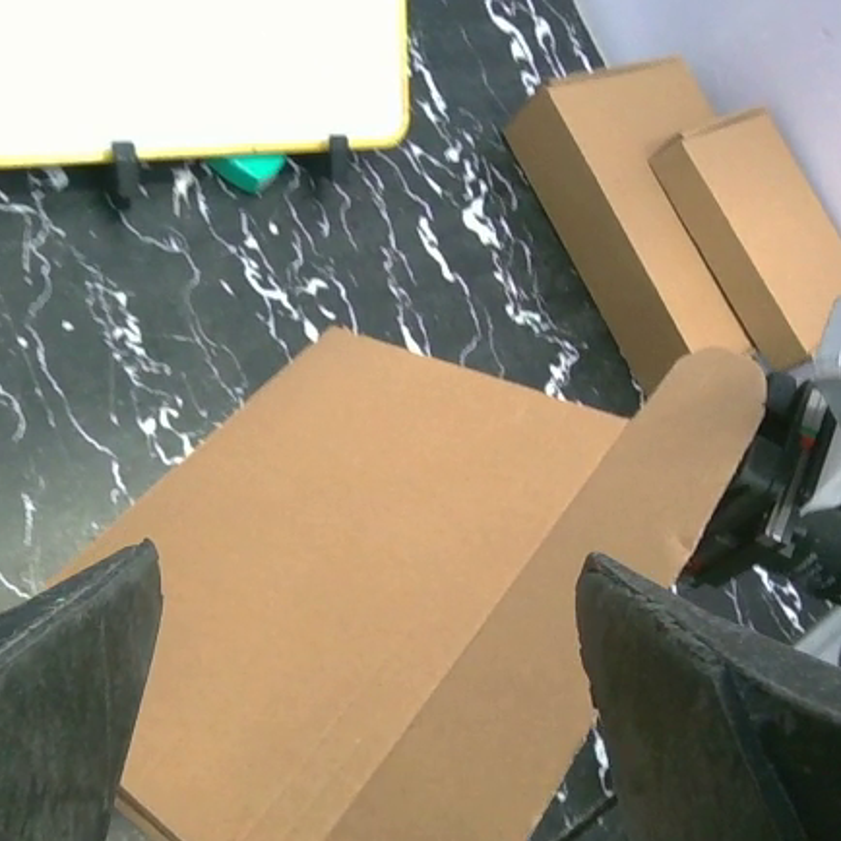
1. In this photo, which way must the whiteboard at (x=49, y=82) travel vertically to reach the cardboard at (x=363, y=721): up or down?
down
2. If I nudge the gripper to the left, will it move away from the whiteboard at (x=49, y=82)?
no
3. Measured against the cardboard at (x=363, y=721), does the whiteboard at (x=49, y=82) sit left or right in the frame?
left
